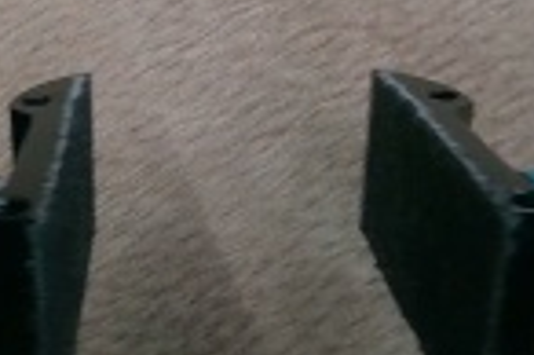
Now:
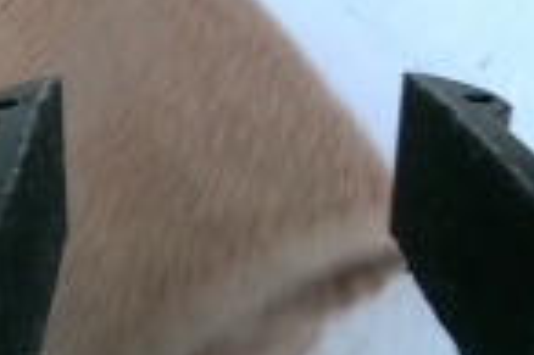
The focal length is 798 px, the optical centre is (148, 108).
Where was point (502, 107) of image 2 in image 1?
on the gripper
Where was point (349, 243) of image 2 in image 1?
out of view
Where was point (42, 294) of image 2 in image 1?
on the gripper
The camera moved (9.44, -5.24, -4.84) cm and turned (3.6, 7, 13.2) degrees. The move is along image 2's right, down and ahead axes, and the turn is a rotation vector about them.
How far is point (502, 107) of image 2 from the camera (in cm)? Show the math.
Match in image 1: it moves with the camera, so can't triangulate
Depth: about 9.9 cm
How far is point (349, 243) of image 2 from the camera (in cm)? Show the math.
Match in image 1: out of view, so can't triangulate
Depth: about 16.9 cm
